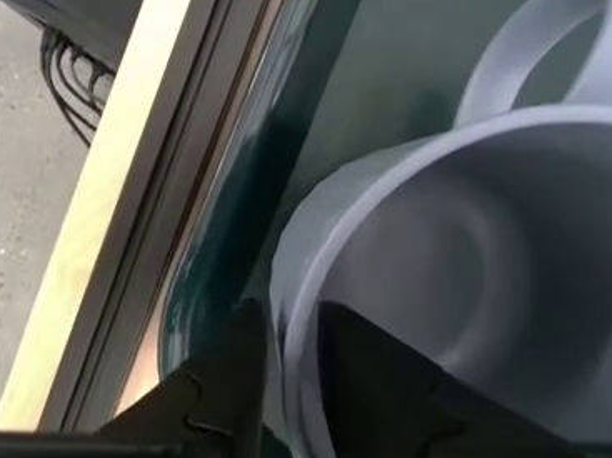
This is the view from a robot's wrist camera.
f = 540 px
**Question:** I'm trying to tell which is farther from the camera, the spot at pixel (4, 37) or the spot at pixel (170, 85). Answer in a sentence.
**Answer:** The spot at pixel (4, 37) is farther.

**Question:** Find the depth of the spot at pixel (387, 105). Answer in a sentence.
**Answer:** The depth is 7 inches.

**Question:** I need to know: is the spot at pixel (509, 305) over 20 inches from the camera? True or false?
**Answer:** False

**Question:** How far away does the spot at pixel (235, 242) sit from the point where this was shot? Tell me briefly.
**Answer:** Estimated at 6 inches.

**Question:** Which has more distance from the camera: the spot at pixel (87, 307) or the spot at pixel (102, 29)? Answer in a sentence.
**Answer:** The spot at pixel (102, 29) is further.

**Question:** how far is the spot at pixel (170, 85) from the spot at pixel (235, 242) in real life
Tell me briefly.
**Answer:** Just about 2 inches.

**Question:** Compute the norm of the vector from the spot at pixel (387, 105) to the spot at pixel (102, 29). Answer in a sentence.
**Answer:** That's roughly 18 inches.

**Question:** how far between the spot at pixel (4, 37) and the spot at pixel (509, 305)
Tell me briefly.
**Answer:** Estimated: 42 inches.

